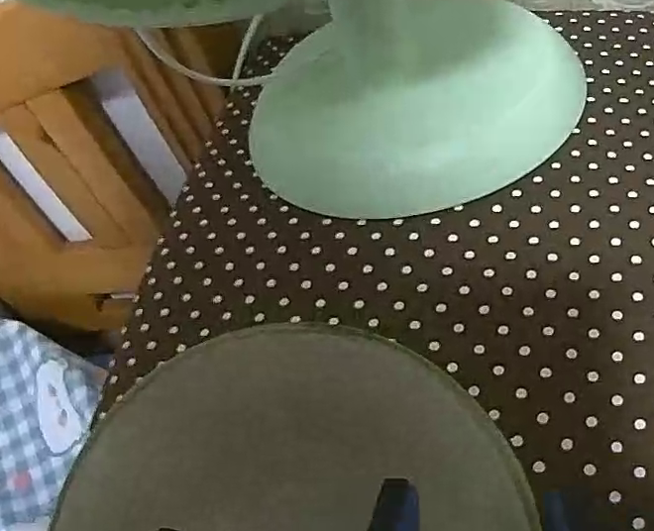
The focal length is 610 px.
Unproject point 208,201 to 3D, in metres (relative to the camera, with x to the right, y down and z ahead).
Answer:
(-0.060, -0.033, 0.304)

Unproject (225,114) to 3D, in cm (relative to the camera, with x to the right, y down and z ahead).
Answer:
(-6.2, -8.9, 35.1)

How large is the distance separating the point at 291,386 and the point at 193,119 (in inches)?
12.59

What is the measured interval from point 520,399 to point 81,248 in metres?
0.546

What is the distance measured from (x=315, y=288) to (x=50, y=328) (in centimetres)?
64.9

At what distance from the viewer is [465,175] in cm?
24.8

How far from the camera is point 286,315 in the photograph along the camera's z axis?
0.243m

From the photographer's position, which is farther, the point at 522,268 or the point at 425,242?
the point at 425,242

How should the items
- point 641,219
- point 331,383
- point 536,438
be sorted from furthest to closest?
point 641,219, point 536,438, point 331,383

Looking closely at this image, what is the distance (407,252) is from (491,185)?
0.150 feet

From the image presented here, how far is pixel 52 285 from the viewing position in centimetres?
68.3

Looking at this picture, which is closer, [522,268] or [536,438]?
[536,438]

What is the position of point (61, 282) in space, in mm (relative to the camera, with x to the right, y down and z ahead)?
(-315, 11, 674)

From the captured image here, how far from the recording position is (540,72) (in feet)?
0.866

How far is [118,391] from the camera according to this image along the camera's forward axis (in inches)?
9.85

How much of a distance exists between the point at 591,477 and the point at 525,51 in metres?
0.201

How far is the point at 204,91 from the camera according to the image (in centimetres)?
39.8

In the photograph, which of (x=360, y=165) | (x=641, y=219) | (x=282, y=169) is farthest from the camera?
(x=282, y=169)

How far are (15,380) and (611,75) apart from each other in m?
0.635

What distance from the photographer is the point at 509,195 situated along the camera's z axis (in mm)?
245

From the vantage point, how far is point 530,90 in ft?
0.850

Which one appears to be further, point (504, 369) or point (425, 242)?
point (425, 242)

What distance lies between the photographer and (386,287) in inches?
9.30
